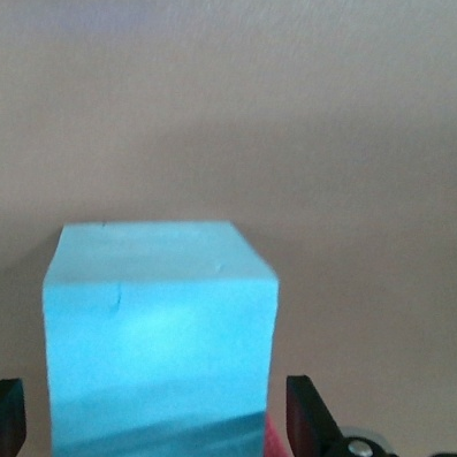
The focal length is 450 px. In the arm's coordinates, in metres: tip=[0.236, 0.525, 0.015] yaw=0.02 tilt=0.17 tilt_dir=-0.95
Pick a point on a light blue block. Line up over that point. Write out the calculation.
Light blue block: pixel (159, 310)
Where the gripper would land: (157, 382)
Offset right in the picture ~ 0.000 m
Offset up in the picture ~ 0.047 m
Picture right, in the arm's axes = (cos(yaw), sin(yaw)) = (cos(0.02), sin(0.02)) = (1.000, 0.020)
Picture up, in the arm's axes = (-sin(yaw), cos(yaw)) = (-0.020, 1.000)
Move = offset right * picture right + offset up * picture up = 0.000 * (1.000, 0.020) + 0.047 * (-0.020, 1.000) = (-0.001, 0.047) m
Target = tip + move = (0.236, 0.525) + (-0.001, 0.047) = (0.235, 0.572) m
Distance to move = sqrt((-0.001)**2 + 0.047**2) = 0.047 m
Lined up before the move (within 0.02 m)? 0.047 >= 0.02, so no
